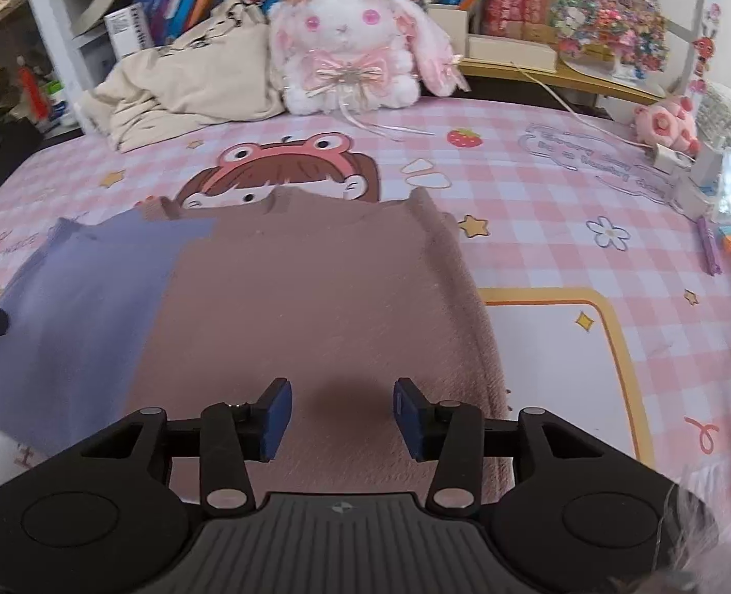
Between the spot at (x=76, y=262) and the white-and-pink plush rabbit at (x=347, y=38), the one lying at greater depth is the white-and-pink plush rabbit at (x=347, y=38).
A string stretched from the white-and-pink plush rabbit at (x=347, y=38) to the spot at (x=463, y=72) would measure 16.6 centimetres.
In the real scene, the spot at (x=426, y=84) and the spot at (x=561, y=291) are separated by 28.6 centimetres, point to point.
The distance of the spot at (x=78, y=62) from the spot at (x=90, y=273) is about 43.6 centimetres.
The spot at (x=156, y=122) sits 41.3 centimetres from the camera.
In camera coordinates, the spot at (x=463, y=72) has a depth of 41.9 centimetres.
